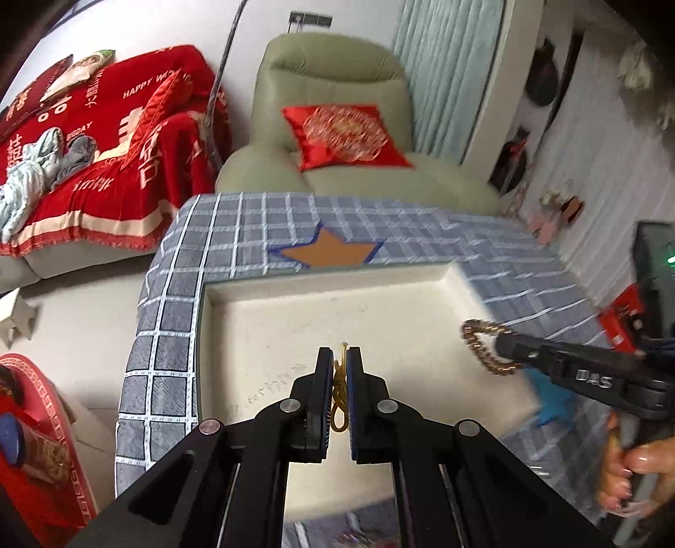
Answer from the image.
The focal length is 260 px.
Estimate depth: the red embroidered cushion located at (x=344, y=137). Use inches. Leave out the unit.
31.3
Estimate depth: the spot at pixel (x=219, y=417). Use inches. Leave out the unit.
6.7
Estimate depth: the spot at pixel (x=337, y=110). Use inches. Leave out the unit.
33.1
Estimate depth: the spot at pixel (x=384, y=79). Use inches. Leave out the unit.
38.0
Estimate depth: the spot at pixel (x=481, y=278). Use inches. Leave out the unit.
13.9
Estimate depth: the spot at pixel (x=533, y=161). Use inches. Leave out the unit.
65.7
